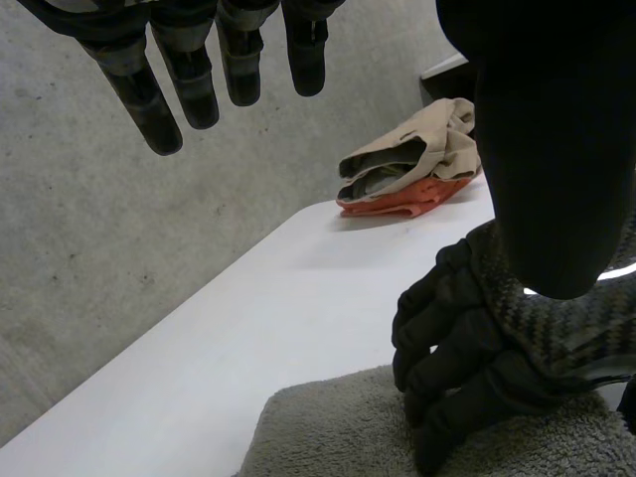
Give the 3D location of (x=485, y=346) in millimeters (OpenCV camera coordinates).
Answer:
(70, 44, 163)

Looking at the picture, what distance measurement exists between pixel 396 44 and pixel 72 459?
1.585m

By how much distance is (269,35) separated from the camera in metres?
0.963

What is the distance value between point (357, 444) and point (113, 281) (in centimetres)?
53.7

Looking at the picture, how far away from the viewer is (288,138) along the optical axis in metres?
0.981

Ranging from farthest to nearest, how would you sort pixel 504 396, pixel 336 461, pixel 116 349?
pixel 116 349, pixel 336 461, pixel 504 396

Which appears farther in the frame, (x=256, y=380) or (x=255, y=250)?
(x=255, y=250)

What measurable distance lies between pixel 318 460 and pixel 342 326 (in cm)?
19.4

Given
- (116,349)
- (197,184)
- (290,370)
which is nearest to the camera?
(290,370)

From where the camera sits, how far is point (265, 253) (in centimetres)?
76.6

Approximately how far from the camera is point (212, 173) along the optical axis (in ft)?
2.602

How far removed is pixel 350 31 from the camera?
1.256 meters

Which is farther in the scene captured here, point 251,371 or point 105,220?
point 105,220

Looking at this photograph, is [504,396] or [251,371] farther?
[251,371]

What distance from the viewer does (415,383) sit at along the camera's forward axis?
7.27 inches

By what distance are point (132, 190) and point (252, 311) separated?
31.6 centimetres

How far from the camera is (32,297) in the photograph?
1.774 feet

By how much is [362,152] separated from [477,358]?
18.38 inches

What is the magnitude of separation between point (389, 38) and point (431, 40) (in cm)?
45.0

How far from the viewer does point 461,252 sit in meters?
0.196

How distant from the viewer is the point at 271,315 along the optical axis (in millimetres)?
507

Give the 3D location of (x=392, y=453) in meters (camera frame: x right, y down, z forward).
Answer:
(0.040, 0.116, 0.212)

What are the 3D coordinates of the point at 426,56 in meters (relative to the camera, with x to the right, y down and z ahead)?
(0.482, -0.831, 1.733)
